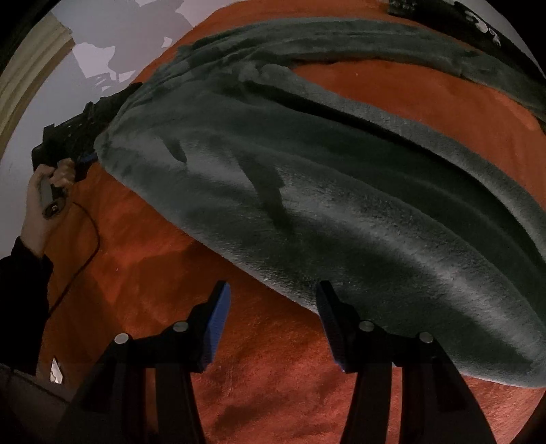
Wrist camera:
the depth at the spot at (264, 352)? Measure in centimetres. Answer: 12.9 cm.
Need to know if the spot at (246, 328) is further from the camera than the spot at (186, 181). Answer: Nope.
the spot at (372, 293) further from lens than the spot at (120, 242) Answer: Nope.
